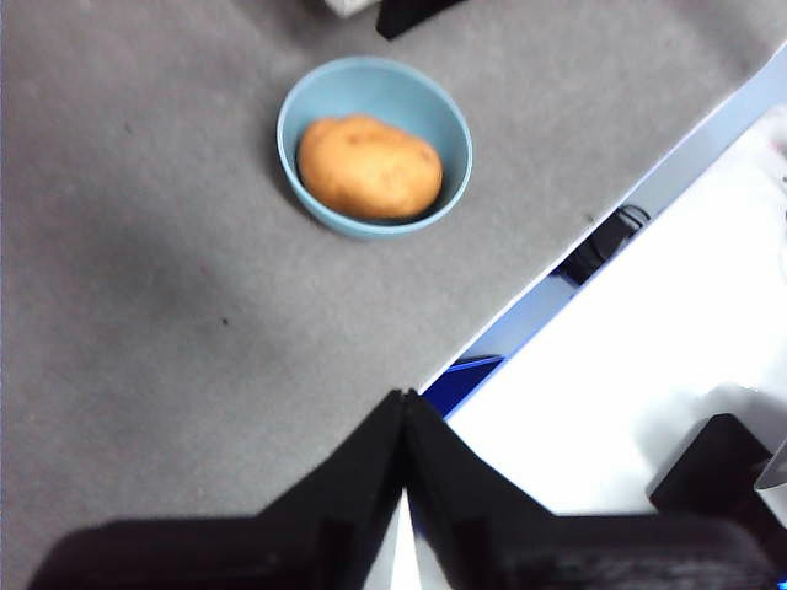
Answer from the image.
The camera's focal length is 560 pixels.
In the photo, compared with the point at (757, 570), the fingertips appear higher.
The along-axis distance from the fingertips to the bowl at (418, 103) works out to 28.7 centimeters.
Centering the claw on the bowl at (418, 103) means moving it 1.0 centimeters right and 6.1 centimeters up.
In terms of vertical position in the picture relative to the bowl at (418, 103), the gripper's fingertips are further down.
